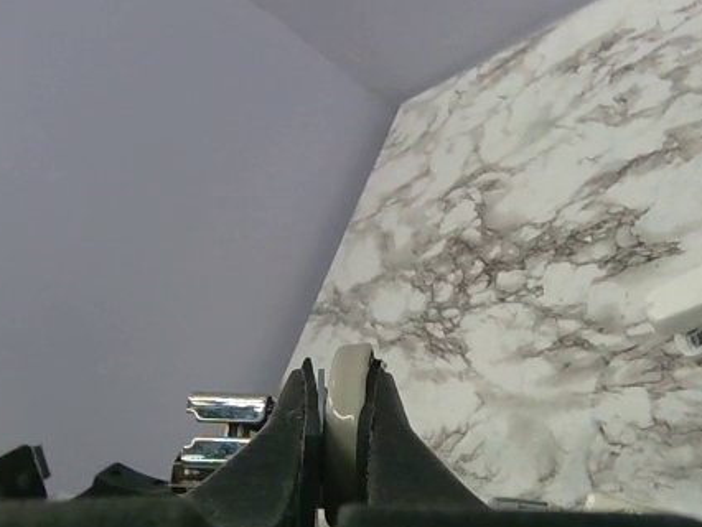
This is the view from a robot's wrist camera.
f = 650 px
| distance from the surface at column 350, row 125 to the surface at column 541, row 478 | 68cm |
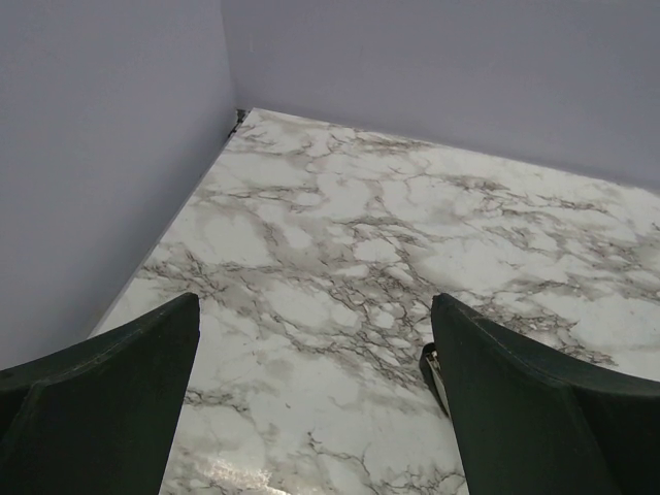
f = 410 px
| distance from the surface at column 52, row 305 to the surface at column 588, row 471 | 47cm |
